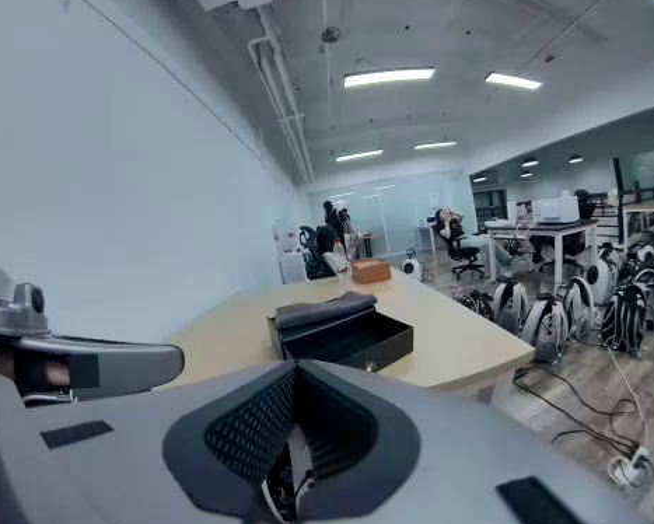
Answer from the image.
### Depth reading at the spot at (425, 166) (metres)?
4.69 m

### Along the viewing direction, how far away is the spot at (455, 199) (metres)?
4.60 m

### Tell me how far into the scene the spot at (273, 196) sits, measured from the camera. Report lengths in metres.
2.86 m

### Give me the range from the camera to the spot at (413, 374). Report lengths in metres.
0.35 m

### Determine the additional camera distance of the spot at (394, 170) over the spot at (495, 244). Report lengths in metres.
2.14 m

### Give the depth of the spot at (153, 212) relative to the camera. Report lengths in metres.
0.69 m

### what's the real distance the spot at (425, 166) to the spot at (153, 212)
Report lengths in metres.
5.50 m

